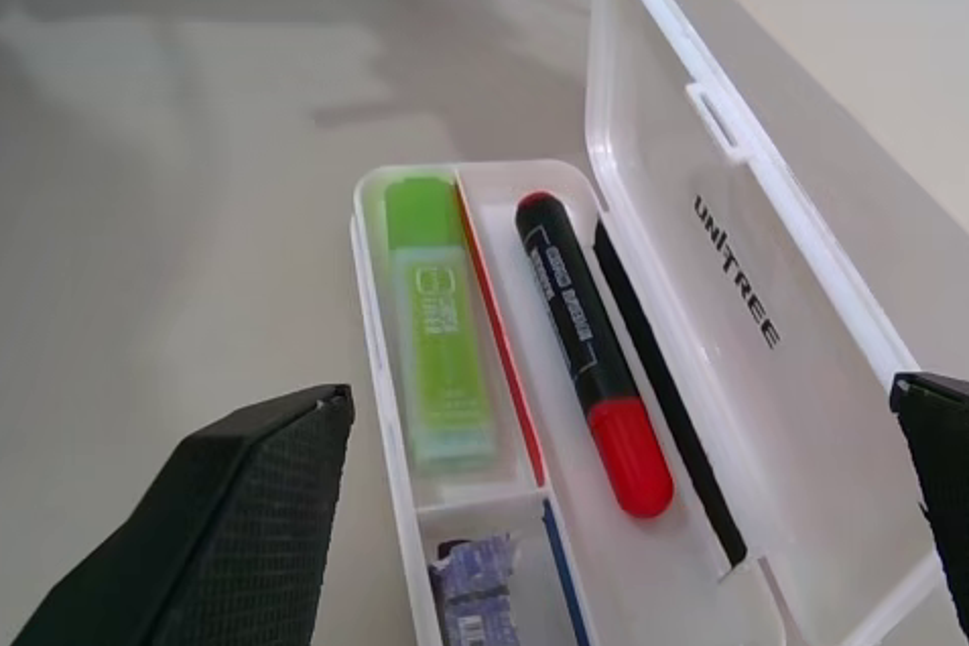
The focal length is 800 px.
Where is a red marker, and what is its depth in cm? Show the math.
Position in the image: (612, 407)
Endpoints: (568, 364), (617, 346)
Size in pixels = sqrt((617 - 568)**2 + (364 - 346)**2) = 52 px
Actual size ~ 1.6 cm
Depth = focal length * actual size / size in pixels = 800 * 1.6 / 52 = 24.6 cm
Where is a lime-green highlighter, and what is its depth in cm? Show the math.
Position in the image: (445, 393)
Endpoints: (397, 328), (472, 317)
Size in pixels = sqrt((472 - 397)**2 + (328 - 317)**2) = 76 px
Actual size ~ 2.3 cm
Depth = focal length * actual size / size in pixels = 800 * 2.3 / 76 = 24.2 cm
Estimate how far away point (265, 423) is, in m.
0.081
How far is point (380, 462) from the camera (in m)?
0.236
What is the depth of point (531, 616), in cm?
21.2
